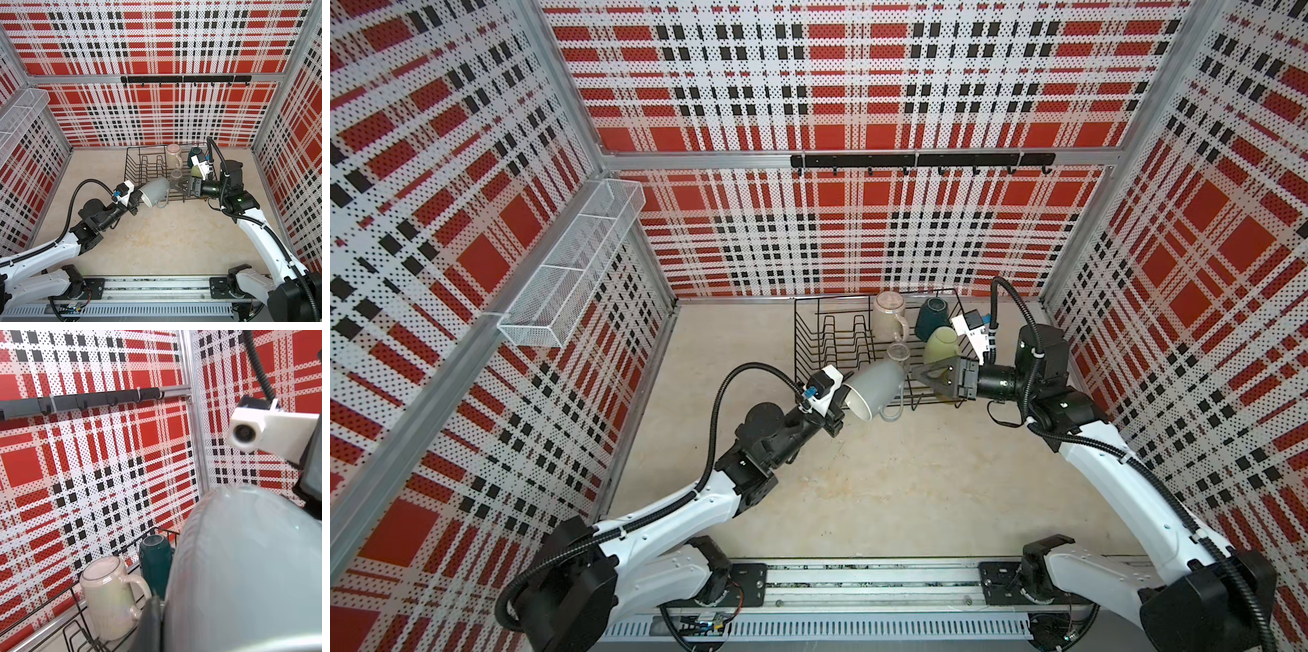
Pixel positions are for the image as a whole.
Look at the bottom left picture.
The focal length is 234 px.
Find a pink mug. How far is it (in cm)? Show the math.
Position in the image: (109, 604)
Opposite edges: (86, 605), (149, 588)
Size in the image = √((149 − 86)² + (605 − 588)²) = 65 px
Real size ≈ 11.5 cm
Depth = focal length × real size ÷ size in the image = 234 × 11.5 ÷ 65 = 41.4 cm
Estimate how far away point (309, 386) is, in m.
0.59
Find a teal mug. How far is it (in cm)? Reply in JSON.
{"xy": [155, 557], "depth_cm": 49.2}
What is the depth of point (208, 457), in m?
0.88
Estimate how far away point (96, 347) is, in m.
0.59
